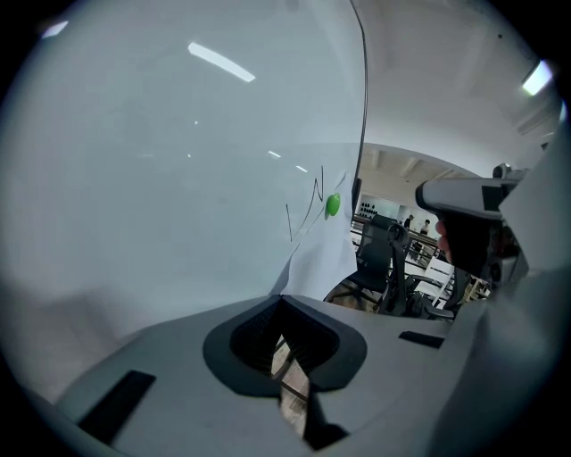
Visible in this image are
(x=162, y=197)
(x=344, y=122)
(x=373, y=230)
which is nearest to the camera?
(x=162, y=197)

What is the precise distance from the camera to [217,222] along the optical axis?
0.053 metres

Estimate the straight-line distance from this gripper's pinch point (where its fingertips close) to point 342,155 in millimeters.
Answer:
171

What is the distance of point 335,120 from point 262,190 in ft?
0.406

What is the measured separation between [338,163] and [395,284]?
127.7 cm

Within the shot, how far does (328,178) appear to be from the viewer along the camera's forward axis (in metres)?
0.137

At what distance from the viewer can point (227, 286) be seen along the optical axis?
65 mm

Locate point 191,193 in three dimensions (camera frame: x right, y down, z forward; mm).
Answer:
(-33, -12, 41)

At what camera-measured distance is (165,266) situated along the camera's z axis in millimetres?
38

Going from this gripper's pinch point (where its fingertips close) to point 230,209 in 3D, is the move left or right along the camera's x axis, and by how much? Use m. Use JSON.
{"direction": "left", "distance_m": 0.032}

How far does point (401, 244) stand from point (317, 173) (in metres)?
1.209

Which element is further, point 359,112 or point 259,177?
point 359,112

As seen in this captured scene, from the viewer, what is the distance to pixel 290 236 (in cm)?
10.3

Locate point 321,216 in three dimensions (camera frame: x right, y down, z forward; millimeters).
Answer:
(39, -13, 145)

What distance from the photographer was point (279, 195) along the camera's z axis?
0.080 m

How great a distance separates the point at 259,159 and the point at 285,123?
0.095ft

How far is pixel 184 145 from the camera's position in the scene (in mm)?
33

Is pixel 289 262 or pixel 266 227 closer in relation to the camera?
pixel 266 227

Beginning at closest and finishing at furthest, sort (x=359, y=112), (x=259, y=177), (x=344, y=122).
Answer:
(x=259, y=177) → (x=344, y=122) → (x=359, y=112)

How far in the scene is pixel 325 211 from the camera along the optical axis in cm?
15.2

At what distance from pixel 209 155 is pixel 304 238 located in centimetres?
10.0

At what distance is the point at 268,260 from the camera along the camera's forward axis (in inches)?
3.47

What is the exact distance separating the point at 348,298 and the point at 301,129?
6.991 ft

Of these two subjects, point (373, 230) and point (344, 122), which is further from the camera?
point (373, 230)

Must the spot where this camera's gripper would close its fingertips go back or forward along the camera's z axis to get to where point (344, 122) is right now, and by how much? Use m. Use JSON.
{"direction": "forward", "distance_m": 0.030}

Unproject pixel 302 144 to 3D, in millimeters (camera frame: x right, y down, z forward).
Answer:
(12, -58, 84)

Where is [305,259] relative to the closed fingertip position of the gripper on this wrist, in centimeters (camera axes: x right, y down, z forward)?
(1.3, -2.0, 3.1)
